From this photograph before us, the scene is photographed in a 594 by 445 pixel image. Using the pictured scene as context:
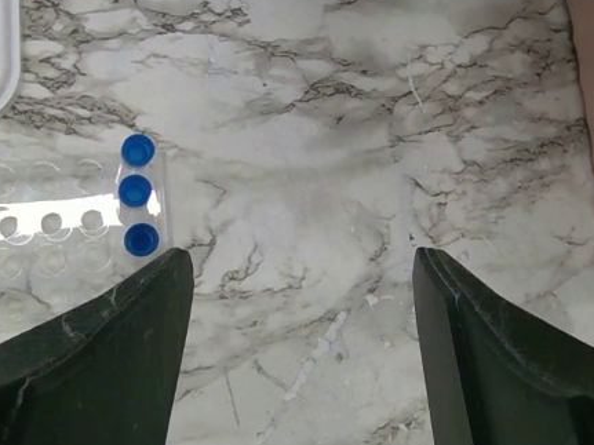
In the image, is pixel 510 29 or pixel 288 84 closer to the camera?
pixel 288 84

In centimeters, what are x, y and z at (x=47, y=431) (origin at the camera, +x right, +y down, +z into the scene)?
(-2.9, 2.5, 7.3)

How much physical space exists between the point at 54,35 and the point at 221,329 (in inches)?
7.15

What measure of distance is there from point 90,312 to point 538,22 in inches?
15.85

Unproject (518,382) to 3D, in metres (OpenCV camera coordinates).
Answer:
(0.027, 0.019, 0.072)

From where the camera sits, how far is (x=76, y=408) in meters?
0.082

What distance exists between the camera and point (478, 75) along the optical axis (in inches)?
15.43

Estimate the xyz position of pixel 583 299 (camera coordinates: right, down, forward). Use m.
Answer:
(0.197, 0.053, 0.400)

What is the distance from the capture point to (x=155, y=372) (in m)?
0.118

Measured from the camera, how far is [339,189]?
0.358m

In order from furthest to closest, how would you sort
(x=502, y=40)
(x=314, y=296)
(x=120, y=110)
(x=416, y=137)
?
(x=502, y=40) > (x=416, y=137) > (x=314, y=296) > (x=120, y=110)

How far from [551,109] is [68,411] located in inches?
15.82

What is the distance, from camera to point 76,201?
1.039 feet

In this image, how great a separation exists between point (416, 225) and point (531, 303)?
97mm

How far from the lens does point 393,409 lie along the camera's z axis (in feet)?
1.167

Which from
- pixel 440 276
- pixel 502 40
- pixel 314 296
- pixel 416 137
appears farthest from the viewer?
pixel 502 40

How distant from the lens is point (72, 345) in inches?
3.49

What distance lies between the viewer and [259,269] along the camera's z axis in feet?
1.117

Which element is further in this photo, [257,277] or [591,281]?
[591,281]

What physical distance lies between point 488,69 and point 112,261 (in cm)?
26.9

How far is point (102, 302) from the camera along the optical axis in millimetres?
109

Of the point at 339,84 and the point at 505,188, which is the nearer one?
the point at 339,84

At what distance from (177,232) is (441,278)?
23.2cm
